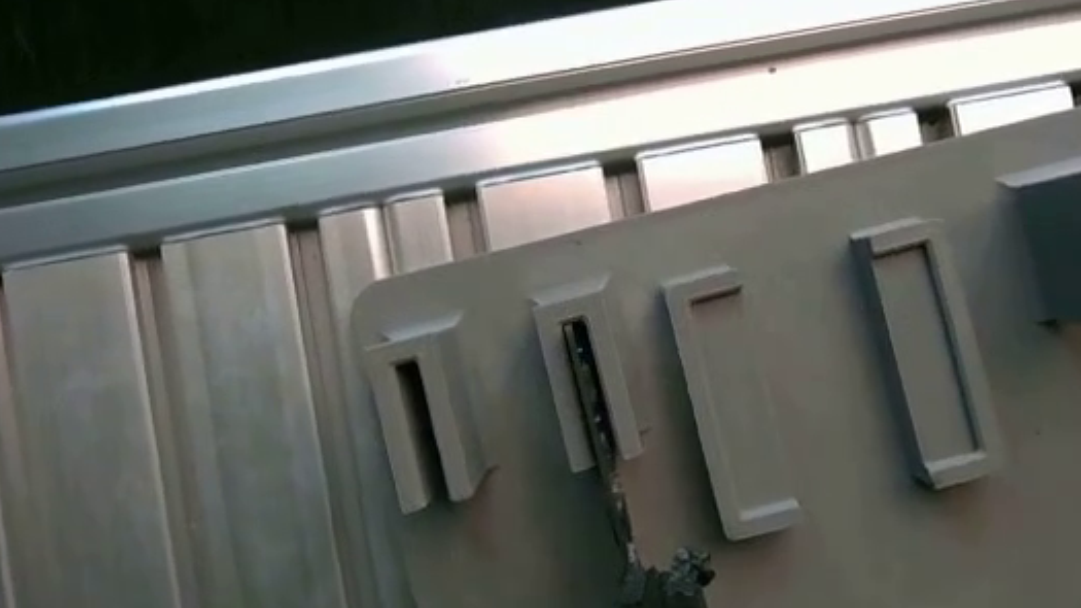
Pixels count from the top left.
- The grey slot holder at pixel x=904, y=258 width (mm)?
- I'd put it at 20 millimetres.
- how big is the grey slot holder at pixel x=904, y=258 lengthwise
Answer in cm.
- I'd say 6 centimetres.
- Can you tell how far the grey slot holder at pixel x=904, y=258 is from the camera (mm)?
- 185 millimetres.
